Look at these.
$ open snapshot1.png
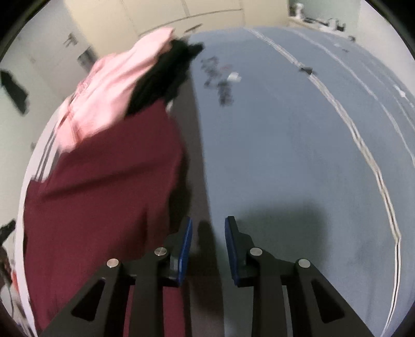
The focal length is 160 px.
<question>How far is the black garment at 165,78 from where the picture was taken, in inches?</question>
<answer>~10.0 inches</answer>
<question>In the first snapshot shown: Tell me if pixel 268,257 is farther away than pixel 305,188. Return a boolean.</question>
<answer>False</answer>
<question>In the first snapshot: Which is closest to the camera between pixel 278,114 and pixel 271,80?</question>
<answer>Pixel 278,114</answer>
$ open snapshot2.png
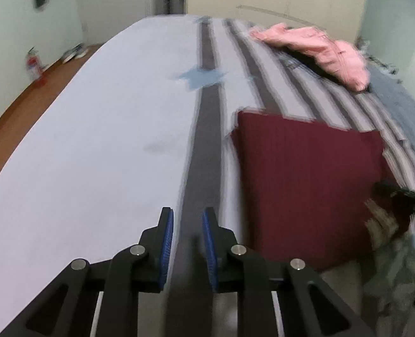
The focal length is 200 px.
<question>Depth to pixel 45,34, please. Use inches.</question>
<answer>~40.0 inches</answer>
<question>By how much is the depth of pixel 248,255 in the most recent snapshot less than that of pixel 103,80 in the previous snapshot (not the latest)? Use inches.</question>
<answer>5.0 inches</answer>
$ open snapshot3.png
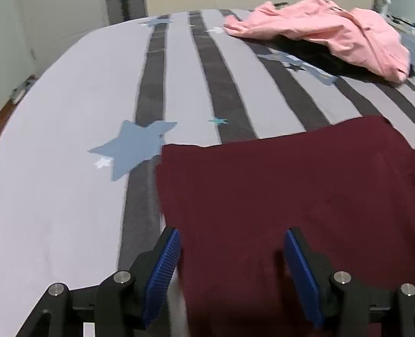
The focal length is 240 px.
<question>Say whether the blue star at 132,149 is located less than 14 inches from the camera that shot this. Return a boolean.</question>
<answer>True</answer>
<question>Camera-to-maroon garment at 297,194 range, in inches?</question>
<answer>~6.9 inches</answer>
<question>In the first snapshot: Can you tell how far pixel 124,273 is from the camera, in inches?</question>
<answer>~2.5 inches</answer>
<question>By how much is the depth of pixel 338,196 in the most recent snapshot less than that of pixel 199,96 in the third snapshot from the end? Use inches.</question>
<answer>1.7 inches</answer>
